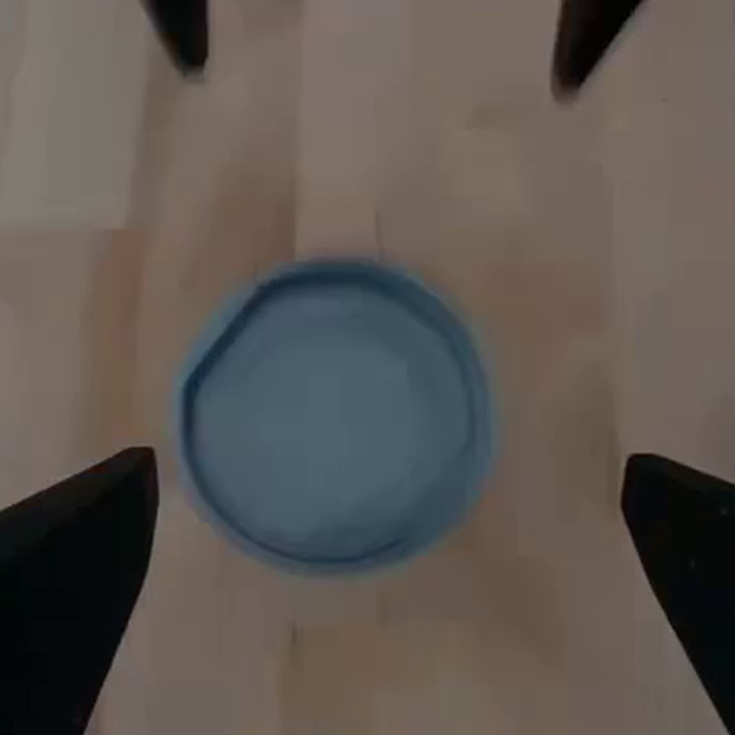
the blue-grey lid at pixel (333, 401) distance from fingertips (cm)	3.6
